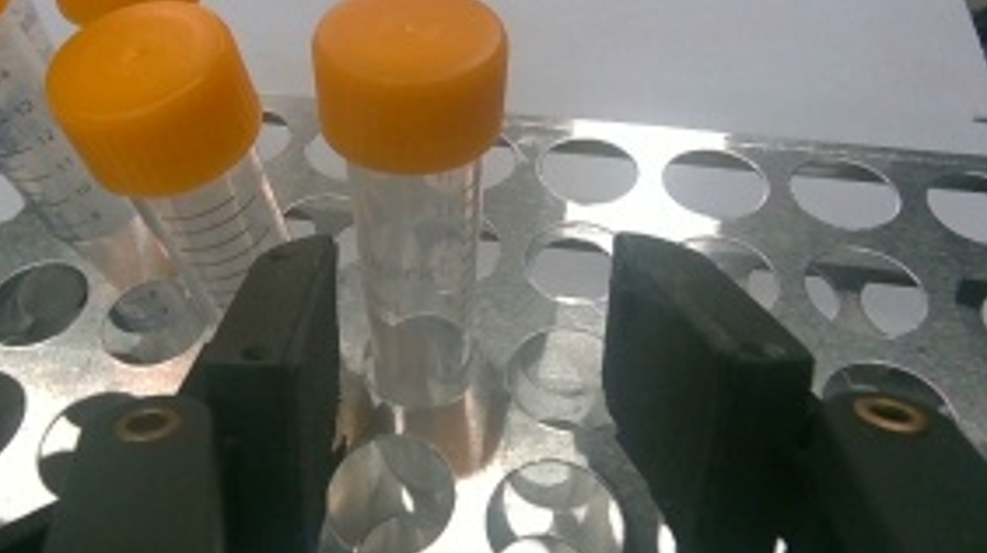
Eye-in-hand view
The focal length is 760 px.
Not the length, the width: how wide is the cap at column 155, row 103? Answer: 0.020 m
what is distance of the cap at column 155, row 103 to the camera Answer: 0.075 m
